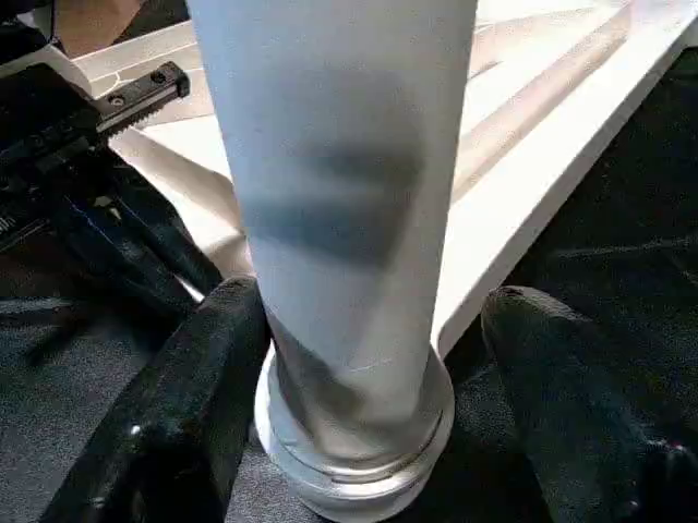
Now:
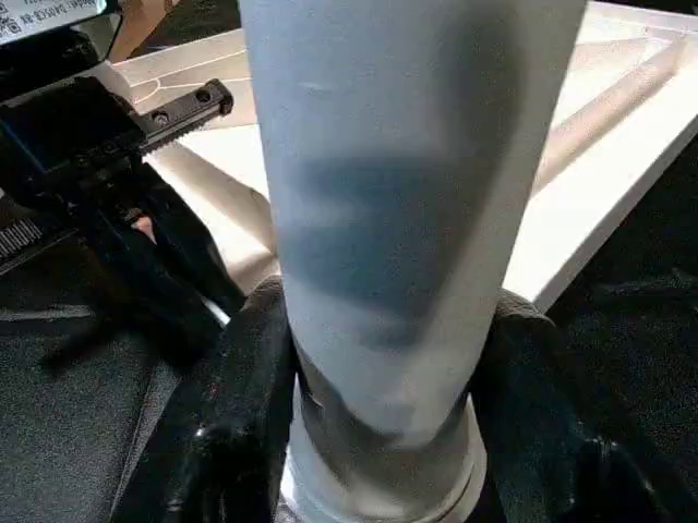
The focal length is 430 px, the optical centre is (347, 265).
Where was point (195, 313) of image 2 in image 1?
[174, 292]
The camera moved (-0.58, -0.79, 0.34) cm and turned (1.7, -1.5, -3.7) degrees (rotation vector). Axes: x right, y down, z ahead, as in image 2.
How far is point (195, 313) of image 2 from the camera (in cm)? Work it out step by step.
Same point in image 1: (174, 292)
Lens distortion: small
Corrected for the turn = (174, 292) rotated by (-1.7, 1.5, 3.7) degrees = (185, 294)
Parallax in y = 294 - 313 = -19 px
Pixels from centre = 294 - 265 = 29 px
Depth = (focal length · move down - pixels from centre · move ahead) / parallax = (430 · (-0.79) - 29 · 0.34) / (-19) = (-339.7 - 9.86) / (-19) = -349.56 / (-19) = 18.4 cm
